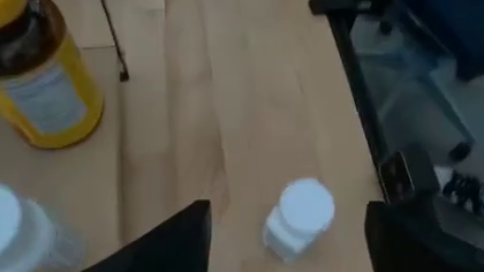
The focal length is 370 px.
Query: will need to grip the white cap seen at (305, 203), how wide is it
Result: 4.0 cm
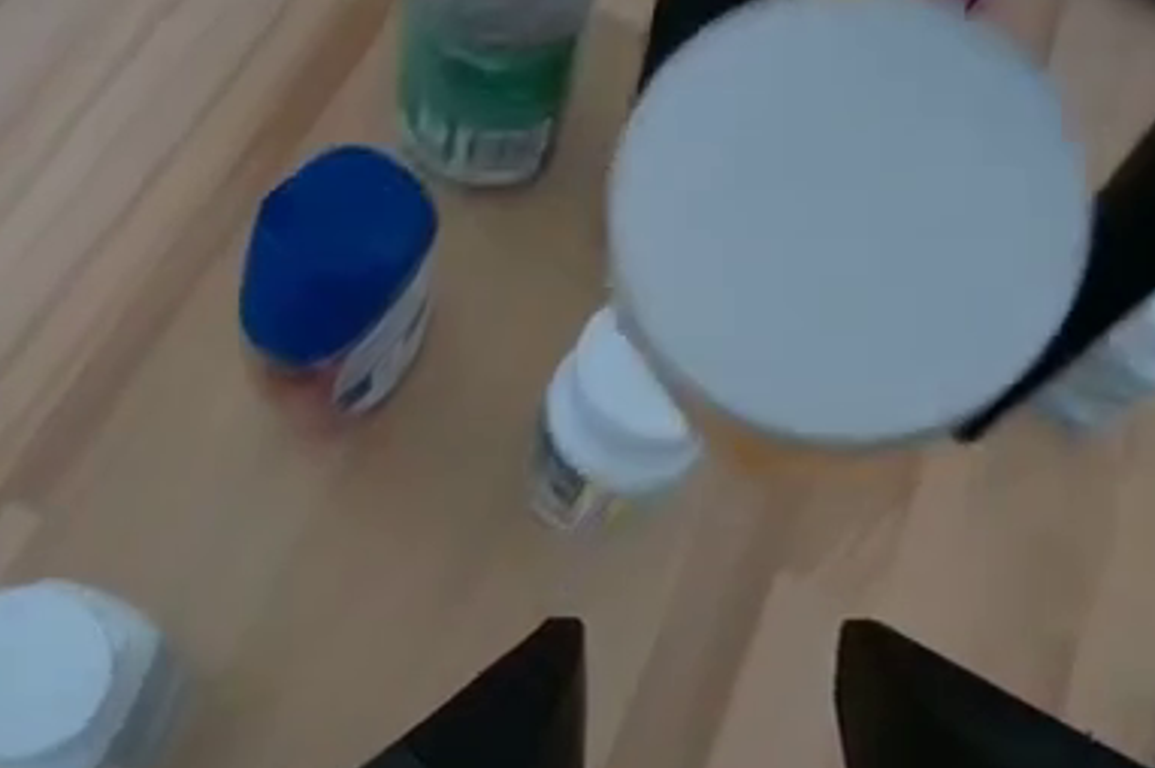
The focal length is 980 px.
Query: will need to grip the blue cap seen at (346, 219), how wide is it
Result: 4.1 cm
